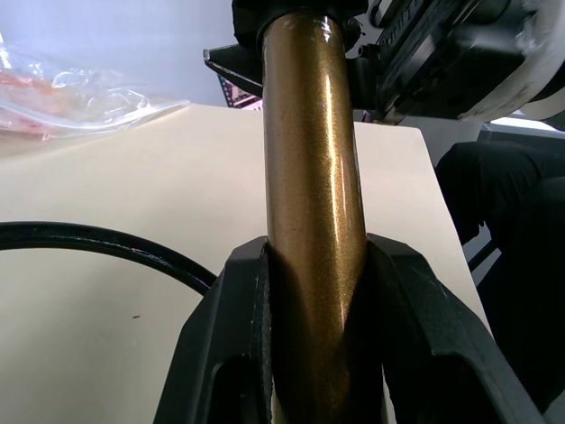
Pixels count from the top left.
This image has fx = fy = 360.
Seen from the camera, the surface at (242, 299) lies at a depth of 6.5 cm.
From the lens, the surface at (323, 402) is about 7.1 cm away.
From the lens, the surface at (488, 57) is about 9.9 cm away.
